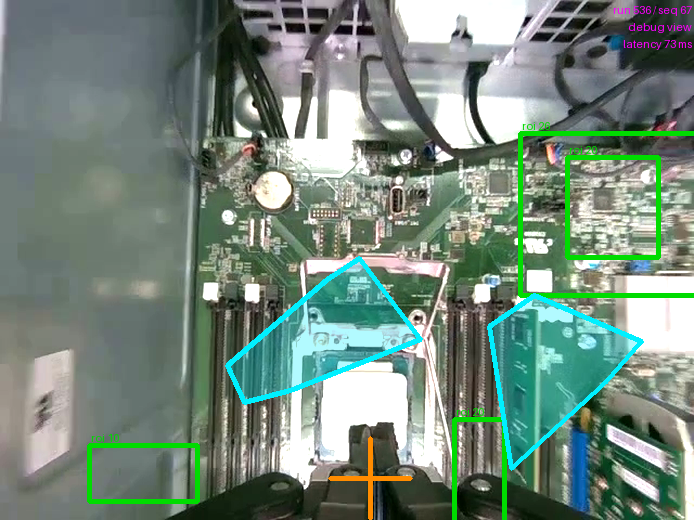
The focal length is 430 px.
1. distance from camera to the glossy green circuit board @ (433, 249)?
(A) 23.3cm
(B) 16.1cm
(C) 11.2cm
(A) 23.3cm
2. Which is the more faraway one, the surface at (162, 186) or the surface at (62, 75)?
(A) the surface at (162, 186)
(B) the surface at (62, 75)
(A) the surface at (162, 186)
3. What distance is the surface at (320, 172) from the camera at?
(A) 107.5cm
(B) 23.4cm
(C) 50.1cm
(B) 23.4cm
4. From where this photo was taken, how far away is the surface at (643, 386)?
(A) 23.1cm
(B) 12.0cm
(A) 23.1cm
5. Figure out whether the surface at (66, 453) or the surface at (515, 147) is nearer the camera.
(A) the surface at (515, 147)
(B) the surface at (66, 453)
(B) the surface at (66, 453)
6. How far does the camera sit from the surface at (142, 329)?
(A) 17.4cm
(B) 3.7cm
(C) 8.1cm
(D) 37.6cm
(A) 17.4cm
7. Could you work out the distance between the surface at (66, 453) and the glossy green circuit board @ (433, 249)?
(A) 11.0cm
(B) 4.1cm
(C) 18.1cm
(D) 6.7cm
(C) 18.1cm
